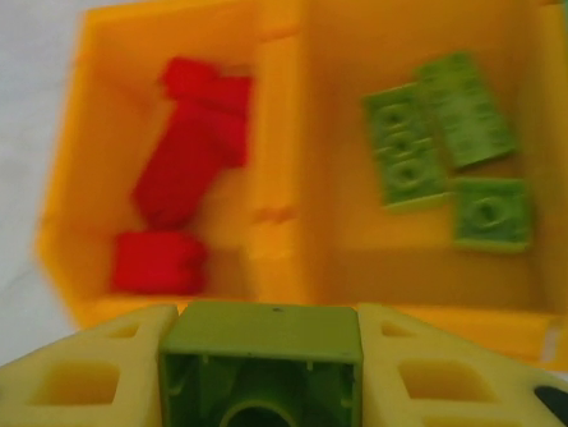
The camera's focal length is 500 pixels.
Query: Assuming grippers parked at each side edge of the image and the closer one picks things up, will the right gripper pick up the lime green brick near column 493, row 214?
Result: yes
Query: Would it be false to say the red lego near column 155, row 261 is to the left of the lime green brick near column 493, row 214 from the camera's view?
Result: no
